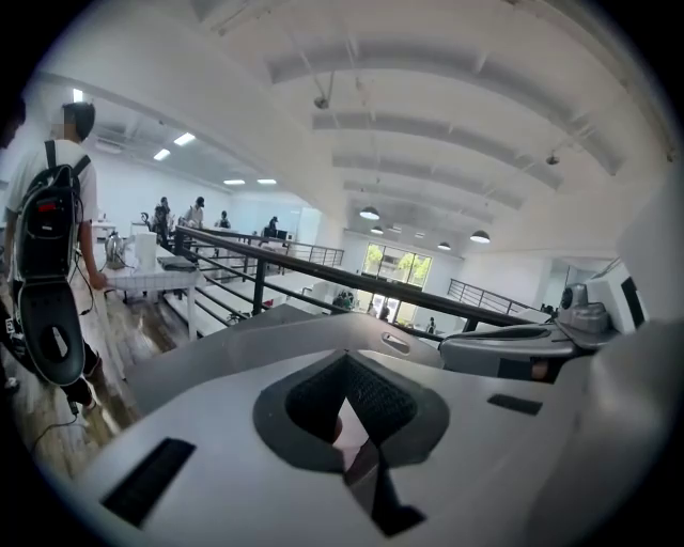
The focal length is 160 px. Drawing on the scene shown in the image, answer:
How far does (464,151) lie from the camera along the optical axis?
232.8cm

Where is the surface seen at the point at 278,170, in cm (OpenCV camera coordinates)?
(-121.4, -188.2, 257.6)

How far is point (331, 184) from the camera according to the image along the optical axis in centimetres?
463.5

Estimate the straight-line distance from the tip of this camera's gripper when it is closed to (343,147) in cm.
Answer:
472.6

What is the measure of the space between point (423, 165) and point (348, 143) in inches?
76.73

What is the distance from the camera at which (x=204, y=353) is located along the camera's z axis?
398 mm

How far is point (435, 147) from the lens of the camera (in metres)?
2.61

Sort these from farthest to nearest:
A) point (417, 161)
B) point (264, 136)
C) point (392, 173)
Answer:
point (392, 173) → point (417, 161) → point (264, 136)

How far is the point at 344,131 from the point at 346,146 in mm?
602

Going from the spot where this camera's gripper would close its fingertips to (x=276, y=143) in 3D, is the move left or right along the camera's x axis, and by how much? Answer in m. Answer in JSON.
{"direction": "left", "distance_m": 1.186}

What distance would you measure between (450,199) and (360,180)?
2996mm

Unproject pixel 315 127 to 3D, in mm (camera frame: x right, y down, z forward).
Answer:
(-604, -3102, 2749)

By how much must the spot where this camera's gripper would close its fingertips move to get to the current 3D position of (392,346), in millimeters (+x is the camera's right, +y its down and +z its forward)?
(117, 140, 273)

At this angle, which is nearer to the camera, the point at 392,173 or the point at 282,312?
the point at 282,312

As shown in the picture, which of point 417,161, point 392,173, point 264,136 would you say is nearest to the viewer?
point 264,136

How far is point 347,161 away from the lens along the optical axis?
4034mm

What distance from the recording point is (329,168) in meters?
4.18

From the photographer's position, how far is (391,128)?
2.39 m

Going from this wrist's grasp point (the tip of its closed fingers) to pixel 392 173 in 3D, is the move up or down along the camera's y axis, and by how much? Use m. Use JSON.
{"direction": "up", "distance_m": 2.814}

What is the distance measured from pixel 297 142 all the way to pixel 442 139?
281.5 centimetres

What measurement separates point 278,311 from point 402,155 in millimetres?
4314

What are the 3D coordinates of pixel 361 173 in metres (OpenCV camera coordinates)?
(0.543, -3.008, 4.465)

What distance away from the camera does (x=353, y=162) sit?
4.01 metres

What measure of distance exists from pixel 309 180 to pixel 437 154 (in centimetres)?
303.2

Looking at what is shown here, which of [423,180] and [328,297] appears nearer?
[423,180]

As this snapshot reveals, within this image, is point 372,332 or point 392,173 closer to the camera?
point 372,332

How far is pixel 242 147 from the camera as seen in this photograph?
1.72 meters
